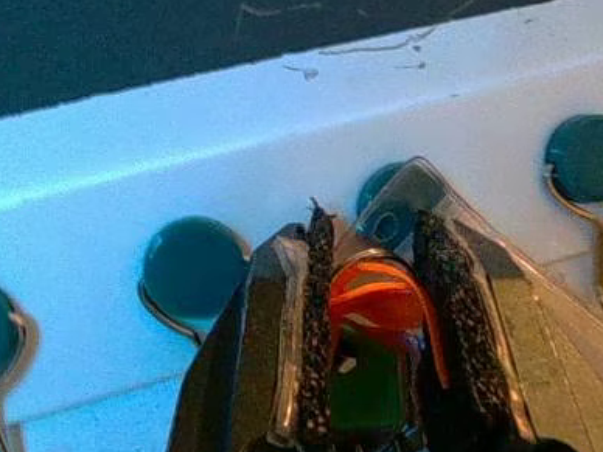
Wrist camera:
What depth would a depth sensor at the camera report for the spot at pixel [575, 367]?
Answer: 7.5 centimeters
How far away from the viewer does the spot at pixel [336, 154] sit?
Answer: 13.5 centimeters
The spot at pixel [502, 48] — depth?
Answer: 14.3 centimeters
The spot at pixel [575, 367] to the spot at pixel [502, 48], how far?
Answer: 9.1 centimeters
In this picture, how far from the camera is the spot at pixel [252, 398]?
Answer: 7.2 centimeters
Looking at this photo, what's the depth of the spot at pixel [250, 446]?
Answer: 6.8 centimeters
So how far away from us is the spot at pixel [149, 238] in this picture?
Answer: 12.9 centimeters
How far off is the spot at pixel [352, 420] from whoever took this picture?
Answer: 9.4 centimeters
